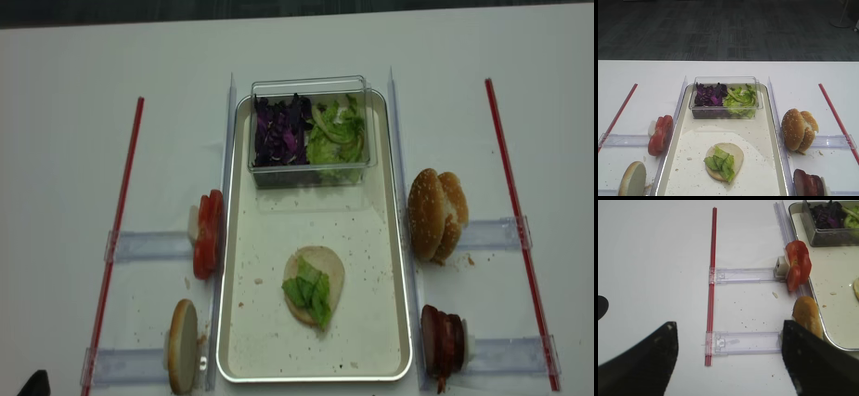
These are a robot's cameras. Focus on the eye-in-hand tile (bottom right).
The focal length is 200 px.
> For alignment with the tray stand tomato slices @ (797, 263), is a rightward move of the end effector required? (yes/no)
Yes.
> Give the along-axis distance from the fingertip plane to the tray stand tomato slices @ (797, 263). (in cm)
24.0 centimetres.
